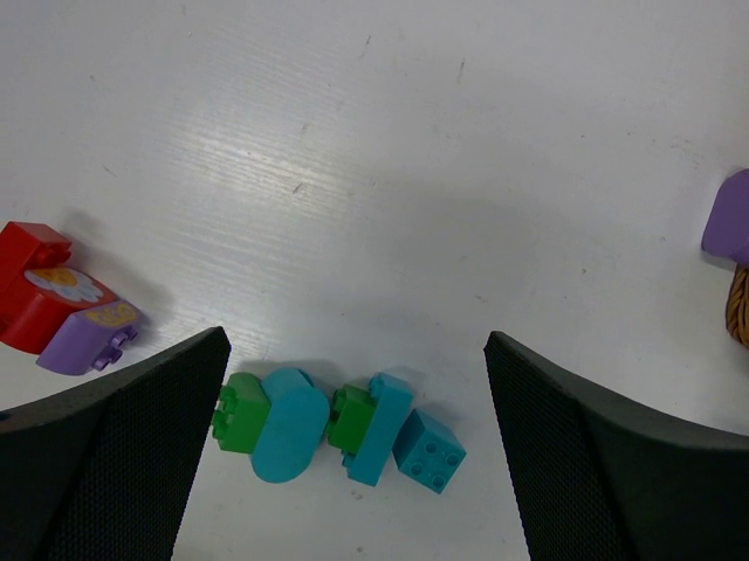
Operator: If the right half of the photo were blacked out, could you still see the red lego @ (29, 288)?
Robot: yes
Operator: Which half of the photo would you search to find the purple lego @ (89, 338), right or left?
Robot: left
